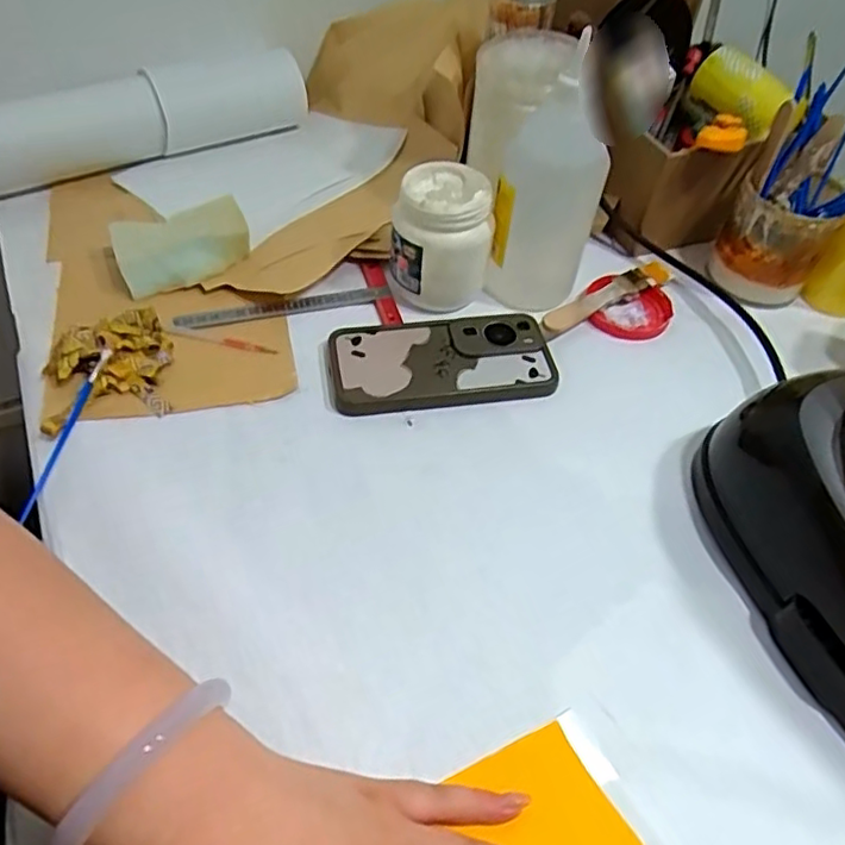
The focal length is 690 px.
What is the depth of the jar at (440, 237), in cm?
53.7
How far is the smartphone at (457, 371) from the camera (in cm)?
51.4
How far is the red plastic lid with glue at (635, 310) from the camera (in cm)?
56.5
